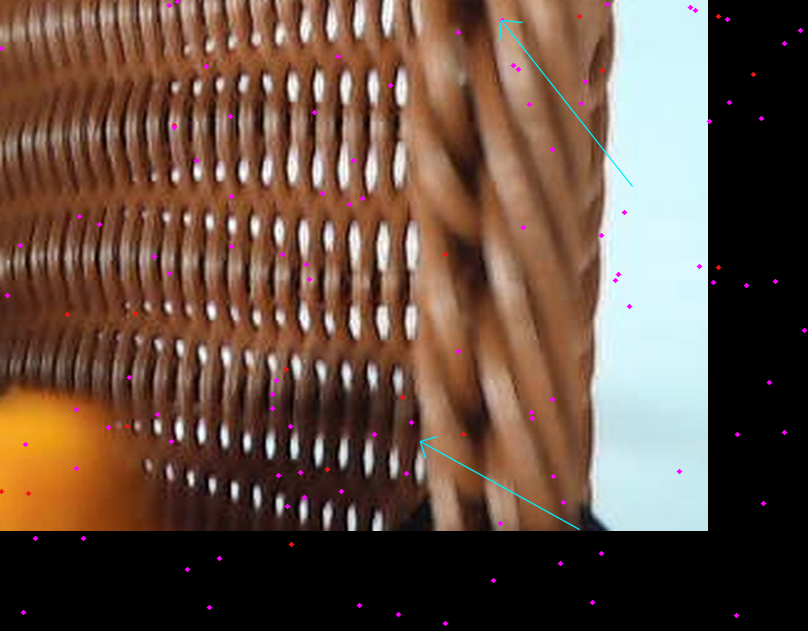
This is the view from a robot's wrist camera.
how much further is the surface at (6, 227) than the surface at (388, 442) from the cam My estimate is 6.4 cm.
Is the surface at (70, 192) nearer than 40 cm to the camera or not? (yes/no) Yes
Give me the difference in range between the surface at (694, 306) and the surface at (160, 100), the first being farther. It's 8.4 cm deeper.
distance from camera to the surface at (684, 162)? Approximately 30.3 cm.
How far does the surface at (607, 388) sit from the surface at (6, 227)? That's roughly 15.5 cm.
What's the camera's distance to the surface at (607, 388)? 29.6 cm from the camera.
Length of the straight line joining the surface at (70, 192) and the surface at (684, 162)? 16.7 cm or so.
